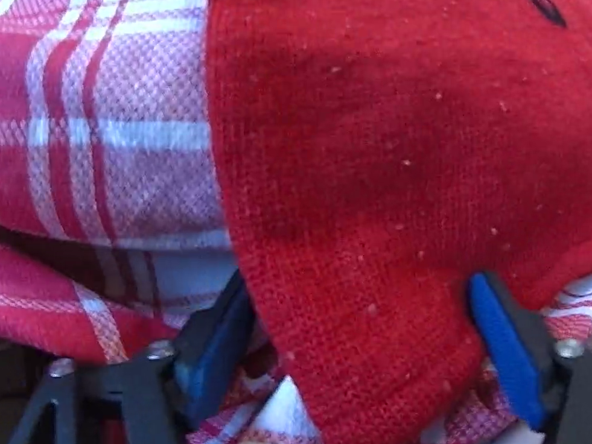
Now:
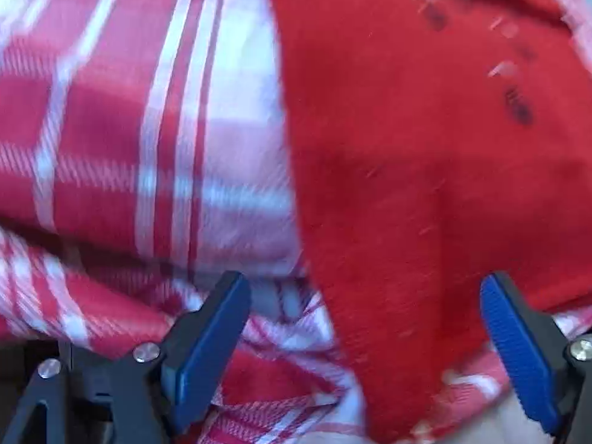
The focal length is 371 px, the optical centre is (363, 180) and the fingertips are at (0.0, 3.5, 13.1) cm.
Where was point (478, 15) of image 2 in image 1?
out of view
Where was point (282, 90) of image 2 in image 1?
out of view
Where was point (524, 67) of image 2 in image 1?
out of view
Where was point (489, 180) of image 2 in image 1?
[517, 88]
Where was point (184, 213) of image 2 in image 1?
[85, 167]
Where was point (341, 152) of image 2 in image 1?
[286, 46]
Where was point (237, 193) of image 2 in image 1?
[143, 127]
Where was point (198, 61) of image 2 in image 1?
out of view
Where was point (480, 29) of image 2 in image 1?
out of view
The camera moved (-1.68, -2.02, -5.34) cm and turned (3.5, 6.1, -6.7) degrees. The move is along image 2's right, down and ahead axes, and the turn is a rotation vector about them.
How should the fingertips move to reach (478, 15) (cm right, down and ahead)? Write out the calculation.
Same point in image 1: out of view, so can't triangulate
Estimated depth ~ 28.7 cm
Right of the camera ~ 10.0 cm
Down from the camera ~ -14.3 cm
From the fingertips = (right, down, depth) - fingertips = (10.0, -14.3, 28.7) - (0.0, 3.5, 13.1) = (10.0, -17.8, 15.6) cm
Between the fingers? no
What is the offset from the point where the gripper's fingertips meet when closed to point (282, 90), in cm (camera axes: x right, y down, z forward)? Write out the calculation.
Same point in image 1: out of view, so can't triangulate
Estimated depth ~ 14.5 cm
Right of the camera ~ -3.3 cm
Down from the camera ~ -3.7 cm
From the fingertips = (right, down, depth) - fingertips = (-3.3, -3.7, 14.5) - (0.0, 3.5, 13.1) = (-3.3, -7.2, 1.4) cm
Between the fingers? no
